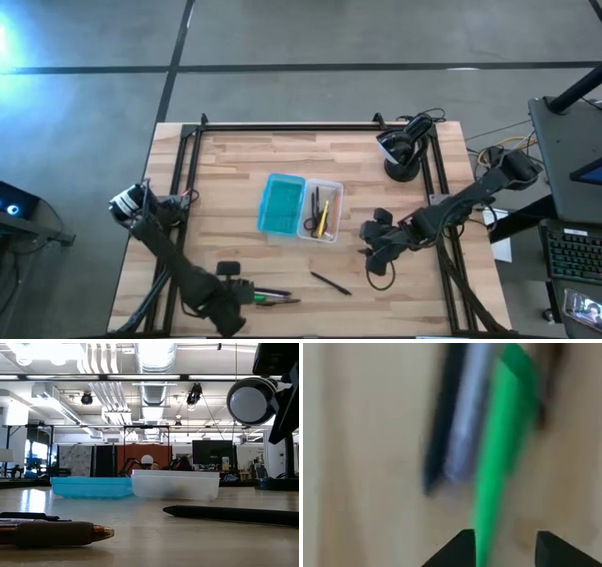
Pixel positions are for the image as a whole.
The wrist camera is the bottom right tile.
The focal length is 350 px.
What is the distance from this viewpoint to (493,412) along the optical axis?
14.8 cm

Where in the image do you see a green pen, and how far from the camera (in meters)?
[501, 460], 0.147 meters

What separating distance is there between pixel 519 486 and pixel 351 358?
0.300ft

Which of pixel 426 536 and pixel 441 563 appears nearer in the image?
pixel 441 563

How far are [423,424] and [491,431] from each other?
0.030 m

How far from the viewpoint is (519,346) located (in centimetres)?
14.9

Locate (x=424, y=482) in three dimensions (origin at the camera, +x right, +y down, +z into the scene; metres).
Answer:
(-0.012, 0.012, 0.155)

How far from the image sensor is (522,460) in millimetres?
154

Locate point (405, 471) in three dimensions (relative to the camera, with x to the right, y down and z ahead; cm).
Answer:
(-2.0, 0.8, 15.7)

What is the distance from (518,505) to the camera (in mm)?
155

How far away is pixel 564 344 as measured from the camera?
14.9cm

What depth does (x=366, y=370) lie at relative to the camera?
15.4 cm

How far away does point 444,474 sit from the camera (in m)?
0.153

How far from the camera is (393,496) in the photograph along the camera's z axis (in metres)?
0.158

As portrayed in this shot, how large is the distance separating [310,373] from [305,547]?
0.078 metres

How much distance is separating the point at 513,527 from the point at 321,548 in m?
0.090

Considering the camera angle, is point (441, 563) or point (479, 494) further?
point (479, 494)
